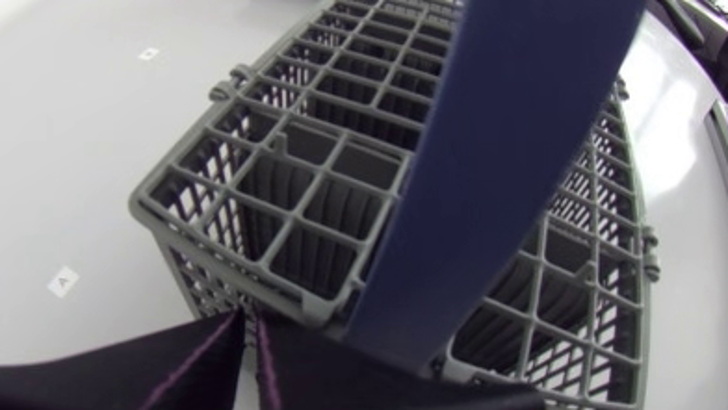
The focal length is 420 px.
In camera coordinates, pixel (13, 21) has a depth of 367 mm.
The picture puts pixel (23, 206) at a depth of 219 mm.
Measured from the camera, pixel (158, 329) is 193 mm away.
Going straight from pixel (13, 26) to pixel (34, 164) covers 298 mm.
